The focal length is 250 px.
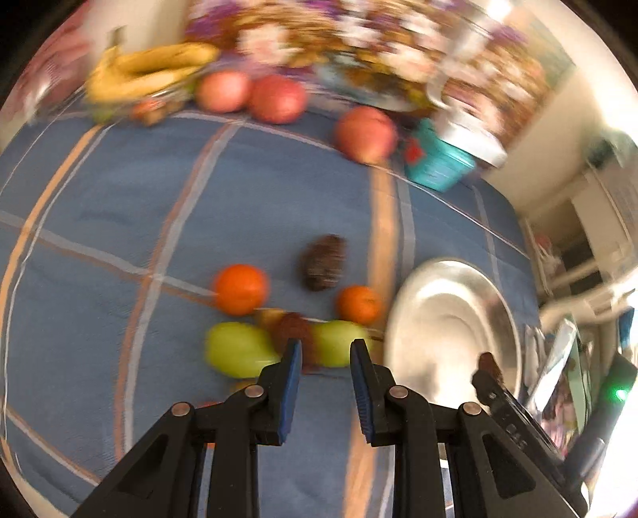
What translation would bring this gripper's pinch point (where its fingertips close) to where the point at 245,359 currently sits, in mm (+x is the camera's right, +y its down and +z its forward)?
(-52, 19, 24)

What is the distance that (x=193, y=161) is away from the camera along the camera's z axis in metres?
0.222

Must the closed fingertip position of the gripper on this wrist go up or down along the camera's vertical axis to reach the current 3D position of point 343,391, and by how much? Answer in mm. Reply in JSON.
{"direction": "down", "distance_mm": 62}

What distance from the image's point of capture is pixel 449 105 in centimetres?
21.9

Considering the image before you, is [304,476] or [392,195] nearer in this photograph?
[304,476]

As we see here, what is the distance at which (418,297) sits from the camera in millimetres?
248

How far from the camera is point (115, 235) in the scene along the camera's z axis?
171 mm

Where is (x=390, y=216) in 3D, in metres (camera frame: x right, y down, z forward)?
(0.079, -0.074, 0.273)

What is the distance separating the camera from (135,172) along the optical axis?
0.643 feet

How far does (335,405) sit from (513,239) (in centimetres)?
48.4

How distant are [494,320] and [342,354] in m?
0.239

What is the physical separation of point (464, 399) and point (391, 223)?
0.231 meters

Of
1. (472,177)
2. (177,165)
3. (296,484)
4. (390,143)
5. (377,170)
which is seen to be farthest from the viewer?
(472,177)

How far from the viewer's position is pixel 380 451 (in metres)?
0.185

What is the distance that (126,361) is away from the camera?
14.5 centimetres

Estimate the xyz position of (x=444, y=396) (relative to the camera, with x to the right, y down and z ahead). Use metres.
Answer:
(0.136, 0.130, 0.226)

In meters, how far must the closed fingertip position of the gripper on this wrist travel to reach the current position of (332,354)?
0.053

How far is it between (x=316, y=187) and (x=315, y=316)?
0.141m

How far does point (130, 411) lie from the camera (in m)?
0.132

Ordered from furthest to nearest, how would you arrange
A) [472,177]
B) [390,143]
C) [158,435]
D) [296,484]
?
[472,177] → [390,143] → [296,484] → [158,435]

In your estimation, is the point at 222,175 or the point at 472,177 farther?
the point at 472,177

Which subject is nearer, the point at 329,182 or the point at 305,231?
the point at 305,231

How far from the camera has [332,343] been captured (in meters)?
0.179

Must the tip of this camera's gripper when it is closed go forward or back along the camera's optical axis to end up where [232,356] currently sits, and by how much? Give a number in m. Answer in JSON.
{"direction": "forward", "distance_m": 0.021}

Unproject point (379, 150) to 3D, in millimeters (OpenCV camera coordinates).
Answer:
(72, -162, 270)

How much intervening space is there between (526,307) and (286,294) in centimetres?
43.2

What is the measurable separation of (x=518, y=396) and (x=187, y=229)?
1.601 feet
